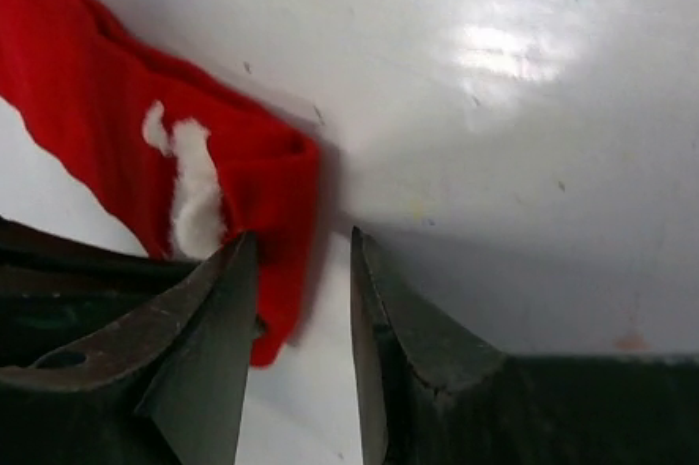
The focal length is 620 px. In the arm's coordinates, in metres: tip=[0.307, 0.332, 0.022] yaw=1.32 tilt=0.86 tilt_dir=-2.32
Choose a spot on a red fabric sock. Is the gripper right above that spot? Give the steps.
Red fabric sock: pixel (44, 44)
Going straight down, the gripper lands at: (332, 232)
Gap right in the image ~ -0.129 m
Gap up in the image ~ 0.024 m
Image right, in the arm's axes = (cos(yaw), sin(yaw)) = (cos(1.32), sin(1.32)) = (0.248, 0.969)
Image up, in the arm's axes = (-sin(yaw), cos(yaw)) = (-0.969, 0.248)
Move = gap right * image right + gap up * image up = -0.129 * (0.248, 0.969) + 0.024 * (-0.969, 0.248) = (-0.055, -0.119) m
Target = tip + move = (0.307, 0.332) + (-0.055, -0.119) = (0.252, 0.213) m
Length of the move = sqrt((-0.055)**2 + (-0.119)**2) = 0.131 m
Lined up (within 0.02 m)? 0.131 >= 0.02, so no
